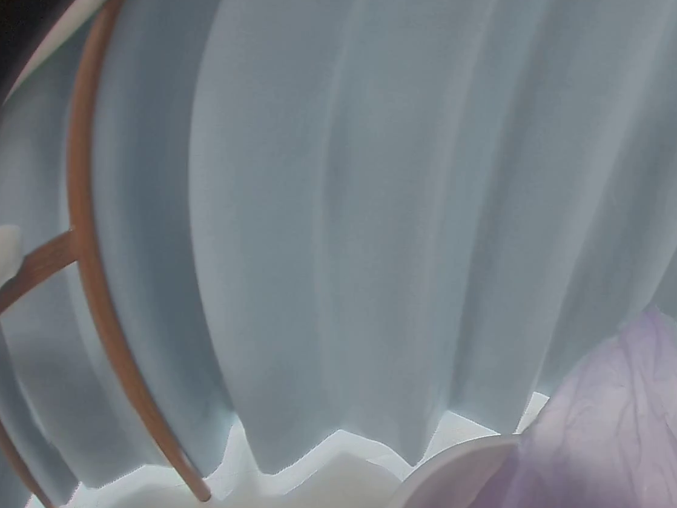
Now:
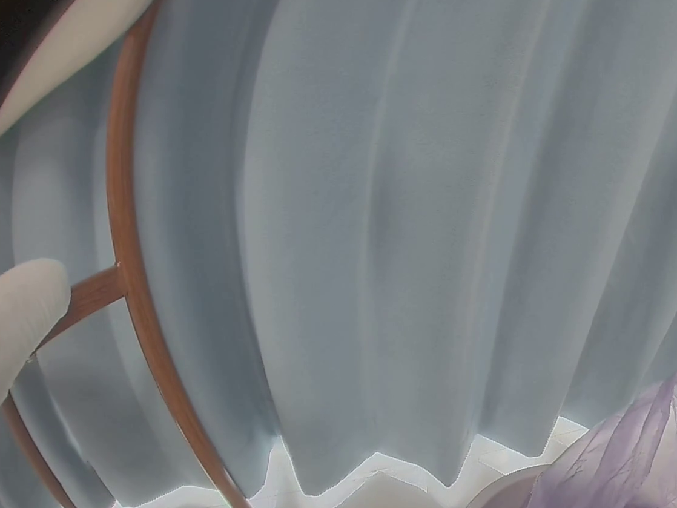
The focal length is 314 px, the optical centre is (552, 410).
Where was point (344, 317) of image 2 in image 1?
[297, 279]
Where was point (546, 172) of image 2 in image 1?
[518, 122]
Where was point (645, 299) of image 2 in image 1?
[627, 266]
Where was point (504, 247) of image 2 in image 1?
[470, 201]
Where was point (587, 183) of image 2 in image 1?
[562, 133]
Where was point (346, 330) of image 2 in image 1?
[299, 293]
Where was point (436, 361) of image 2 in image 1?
[394, 324]
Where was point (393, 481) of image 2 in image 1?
[356, 461]
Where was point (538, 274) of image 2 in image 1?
[508, 232]
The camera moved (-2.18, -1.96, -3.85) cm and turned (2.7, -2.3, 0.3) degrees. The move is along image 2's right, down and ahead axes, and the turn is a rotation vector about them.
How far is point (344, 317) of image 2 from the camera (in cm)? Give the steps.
In image 1: (297, 279)
Lens distortion: too large to triangulate
Depth: about 33.5 cm
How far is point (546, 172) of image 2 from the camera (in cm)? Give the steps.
In image 1: (518, 122)
Lens distortion: too large to triangulate
Depth: about 34.7 cm
